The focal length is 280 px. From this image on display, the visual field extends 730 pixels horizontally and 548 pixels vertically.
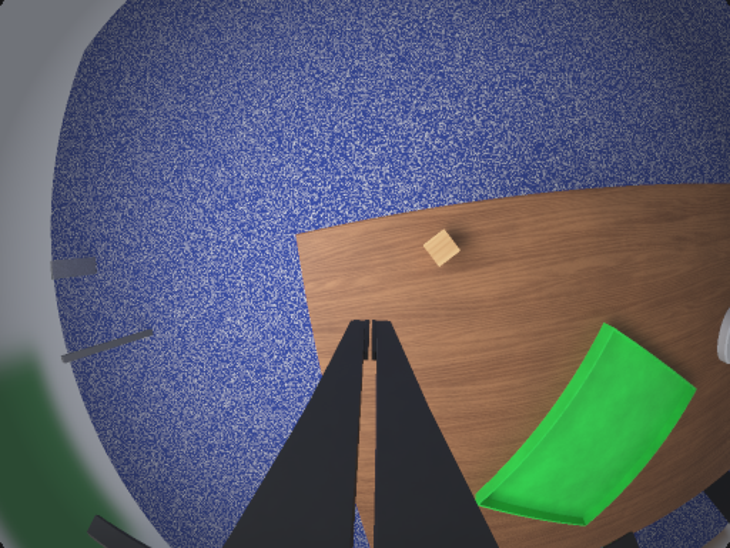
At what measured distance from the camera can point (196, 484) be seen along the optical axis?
1505 mm

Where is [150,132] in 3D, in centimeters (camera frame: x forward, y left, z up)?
(127.3, 137.5, 90.9)

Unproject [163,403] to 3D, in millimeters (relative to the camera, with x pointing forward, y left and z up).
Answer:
(1443, 1384, -885)

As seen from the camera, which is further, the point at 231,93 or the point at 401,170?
the point at 231,93

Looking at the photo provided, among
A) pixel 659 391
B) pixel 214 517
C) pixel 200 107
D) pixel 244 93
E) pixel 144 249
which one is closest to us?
pixel 659 391

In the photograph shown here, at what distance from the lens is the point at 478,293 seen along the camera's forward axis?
0.247 metres

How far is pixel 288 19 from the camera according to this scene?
997 mm

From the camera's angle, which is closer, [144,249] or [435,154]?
[435,154]

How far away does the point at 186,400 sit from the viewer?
4.469ft

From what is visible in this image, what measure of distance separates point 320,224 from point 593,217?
0.936 m

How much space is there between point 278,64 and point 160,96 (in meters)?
0.977

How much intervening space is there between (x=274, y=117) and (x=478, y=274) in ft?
3.843

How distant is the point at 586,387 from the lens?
221 mm

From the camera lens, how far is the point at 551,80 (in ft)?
2.525

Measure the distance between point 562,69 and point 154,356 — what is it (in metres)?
2.652

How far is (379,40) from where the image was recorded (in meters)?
0.915

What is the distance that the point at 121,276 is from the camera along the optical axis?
1.431m

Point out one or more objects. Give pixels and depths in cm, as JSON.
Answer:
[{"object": "block", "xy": [441, 247], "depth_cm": 23.0}, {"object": "tray", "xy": [592, 435], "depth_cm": 22.0}]
